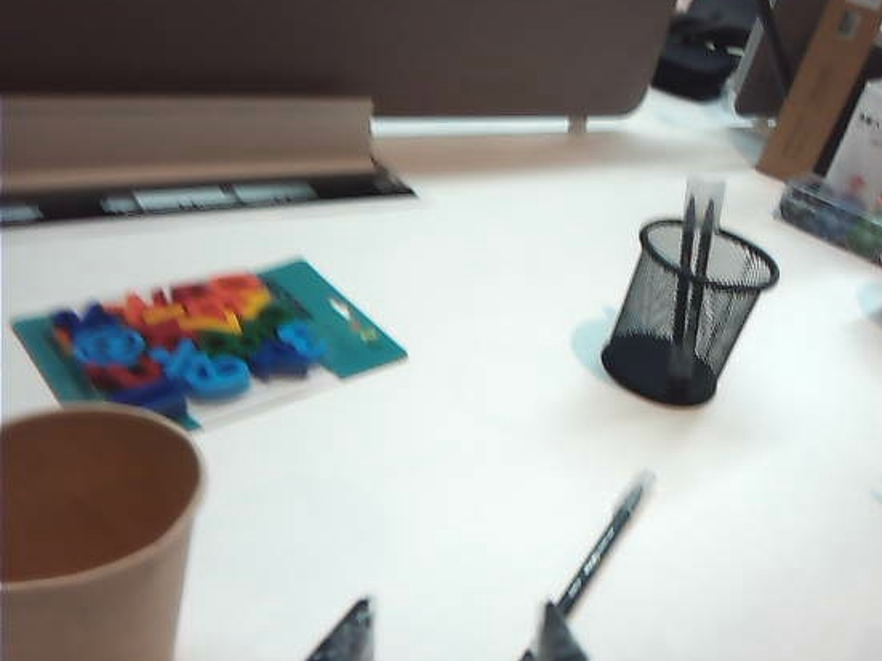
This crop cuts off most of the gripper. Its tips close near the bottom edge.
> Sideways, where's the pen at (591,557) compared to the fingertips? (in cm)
right 3.9 centimeters
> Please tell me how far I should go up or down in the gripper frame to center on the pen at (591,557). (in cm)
down 18.6 centimeters
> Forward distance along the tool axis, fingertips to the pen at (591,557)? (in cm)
19.5 centimeters
